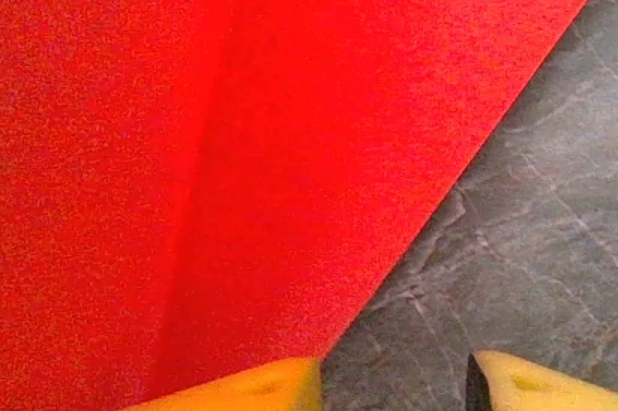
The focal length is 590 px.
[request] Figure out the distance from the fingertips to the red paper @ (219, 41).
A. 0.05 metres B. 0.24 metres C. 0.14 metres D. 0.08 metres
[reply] D. 0.08 metres
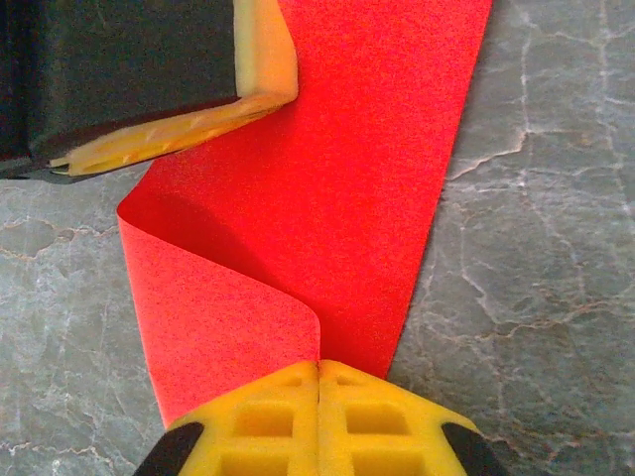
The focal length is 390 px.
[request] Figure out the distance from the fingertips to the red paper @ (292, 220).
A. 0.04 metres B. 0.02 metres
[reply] A. 0.04 metres
